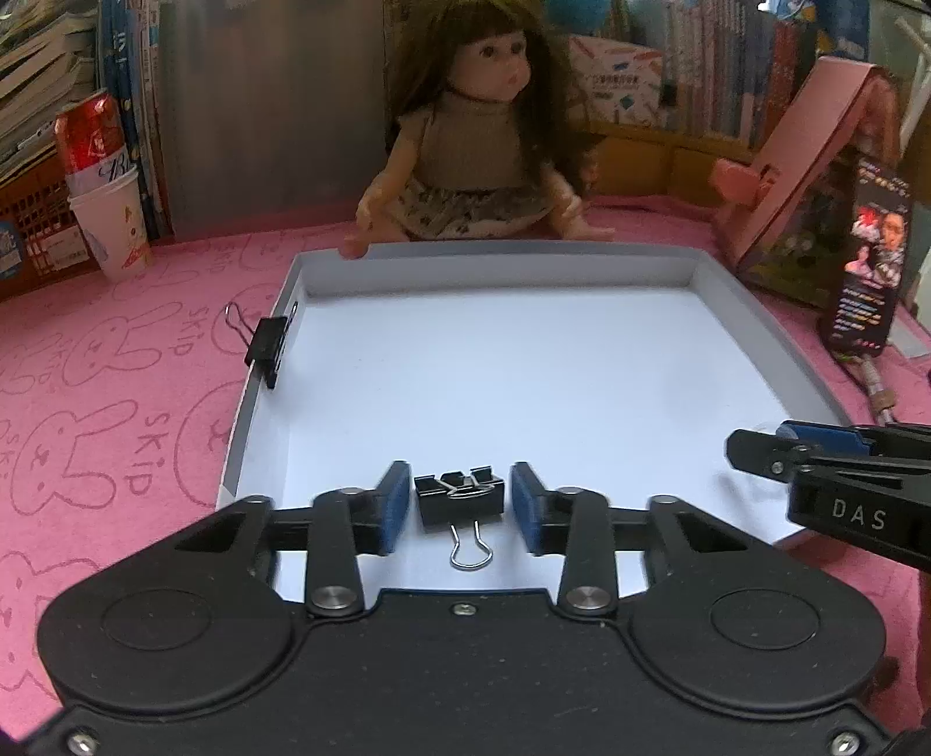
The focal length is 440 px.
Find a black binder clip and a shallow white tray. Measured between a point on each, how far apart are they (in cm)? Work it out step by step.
Black binder clip: pixel (460, 500), depth: about 15.8 cm
Shallow white tray: pixel (752, 307), depth: about 24.8 cm
Gap across the image: about 21.9 cm
Depth gap = 24.8 - 15.8 = 9.0 cm
Distance = sqrt(gap across the image^2 + depth gap^2) = sqrt(21.9^2 + 9.0^2) = 23.7 cm
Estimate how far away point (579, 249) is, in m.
0.292
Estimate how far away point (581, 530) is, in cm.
8.3
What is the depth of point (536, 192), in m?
0.346
